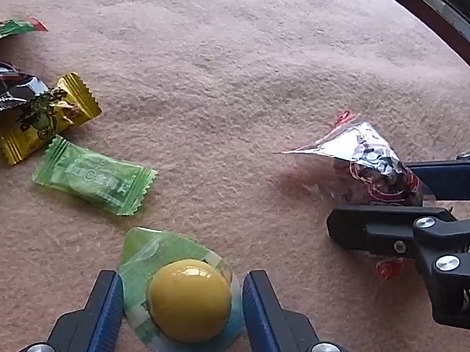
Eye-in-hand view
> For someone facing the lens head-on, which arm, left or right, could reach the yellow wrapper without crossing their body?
right
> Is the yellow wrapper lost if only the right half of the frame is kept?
yes
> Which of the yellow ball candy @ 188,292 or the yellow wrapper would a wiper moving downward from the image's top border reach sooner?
the yellow wrapper
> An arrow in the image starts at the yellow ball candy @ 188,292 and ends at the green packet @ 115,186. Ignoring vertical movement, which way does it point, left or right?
left
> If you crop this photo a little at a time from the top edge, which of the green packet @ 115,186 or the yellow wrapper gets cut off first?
the yellow wrapper
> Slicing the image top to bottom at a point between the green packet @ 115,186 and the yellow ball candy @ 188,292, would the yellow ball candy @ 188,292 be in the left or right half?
right
